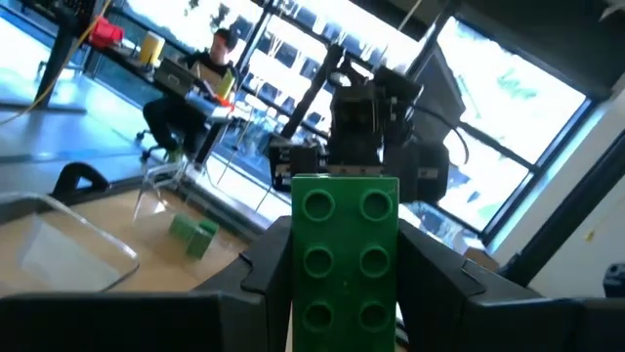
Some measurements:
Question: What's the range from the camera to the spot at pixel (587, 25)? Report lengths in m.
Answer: approx. 2.809 metres

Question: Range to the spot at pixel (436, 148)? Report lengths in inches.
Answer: approx. 12.8 inches

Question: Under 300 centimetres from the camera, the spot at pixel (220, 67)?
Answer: yes

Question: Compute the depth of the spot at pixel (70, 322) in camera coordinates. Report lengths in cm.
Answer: approx. 3.5 centimetres

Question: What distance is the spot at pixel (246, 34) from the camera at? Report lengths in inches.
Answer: approx. 131.9 inches

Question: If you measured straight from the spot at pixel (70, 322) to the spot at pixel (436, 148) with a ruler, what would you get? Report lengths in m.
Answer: approx. 0.331 metres

